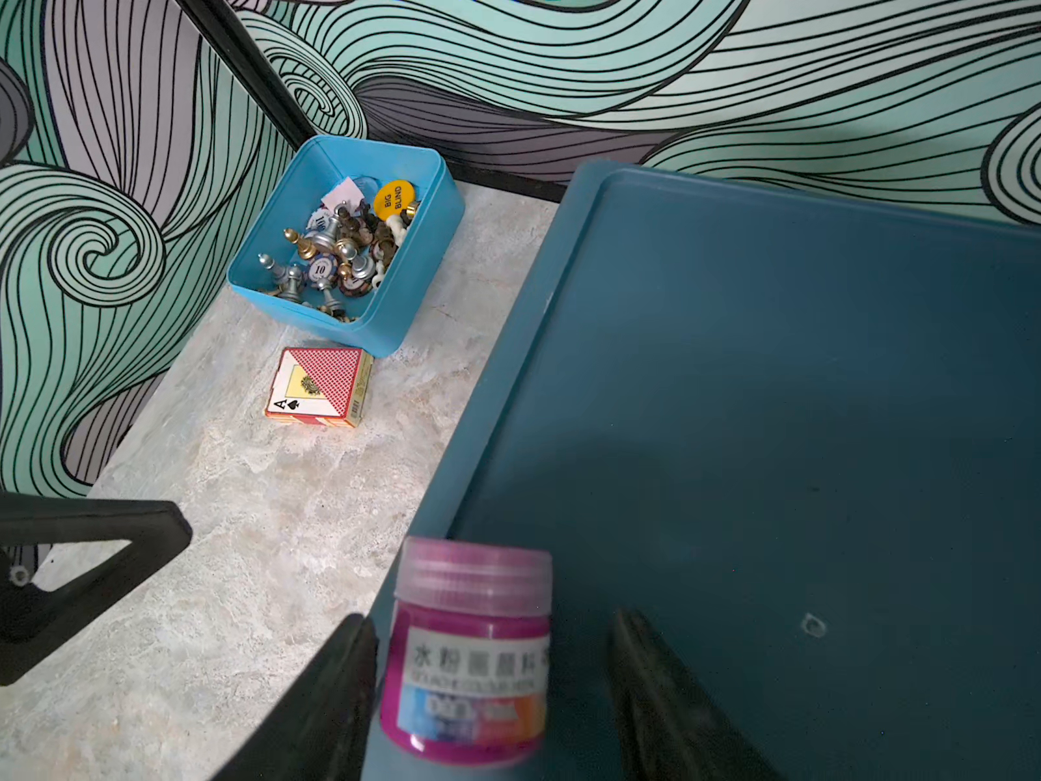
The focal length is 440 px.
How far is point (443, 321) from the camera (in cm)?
41.2
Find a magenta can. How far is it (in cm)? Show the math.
Position in the image: (470, 636)
Opposite edges: (389, 646), (548, 663)
Apparent size = √((548 − 389)² + (663 − 646)²) = 160 px
True size ≈ 3.3 cm
Distance = focal length × true size / apparent size = 440 × 3.3 / 160 = 9.1 cm
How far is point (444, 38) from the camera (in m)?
0.382
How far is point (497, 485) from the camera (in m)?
0.122
